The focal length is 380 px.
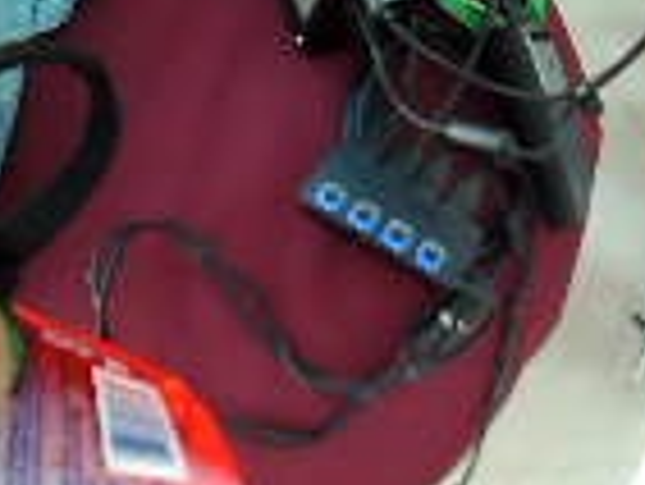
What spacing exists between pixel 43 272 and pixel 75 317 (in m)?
0.033

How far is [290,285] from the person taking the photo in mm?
215

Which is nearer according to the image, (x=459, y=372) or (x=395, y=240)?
(x=395, y=240)

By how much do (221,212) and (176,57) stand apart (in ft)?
0.317

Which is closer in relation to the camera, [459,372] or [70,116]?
[70,116]

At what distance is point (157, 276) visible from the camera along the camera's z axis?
194 millimetres

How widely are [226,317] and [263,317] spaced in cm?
2.1

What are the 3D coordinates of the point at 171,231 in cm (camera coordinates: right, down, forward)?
(-7.6, -0.7, 18.1)

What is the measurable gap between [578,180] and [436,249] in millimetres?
138

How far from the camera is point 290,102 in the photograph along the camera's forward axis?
0.208 metres

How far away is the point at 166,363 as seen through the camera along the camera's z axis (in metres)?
0.197

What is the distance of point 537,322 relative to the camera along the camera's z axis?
0.875 ft

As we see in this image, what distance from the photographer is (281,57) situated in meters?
0.205

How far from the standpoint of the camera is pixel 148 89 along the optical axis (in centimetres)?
18.7

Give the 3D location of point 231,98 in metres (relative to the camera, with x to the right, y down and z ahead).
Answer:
(-0.051, -0.082, 0.199)

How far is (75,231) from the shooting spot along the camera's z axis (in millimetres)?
180

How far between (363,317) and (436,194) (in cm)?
8.9

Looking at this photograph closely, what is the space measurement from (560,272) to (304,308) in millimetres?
211

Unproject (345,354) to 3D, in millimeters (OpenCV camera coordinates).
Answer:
(14, 70, 227)

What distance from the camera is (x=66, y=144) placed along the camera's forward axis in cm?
17.7
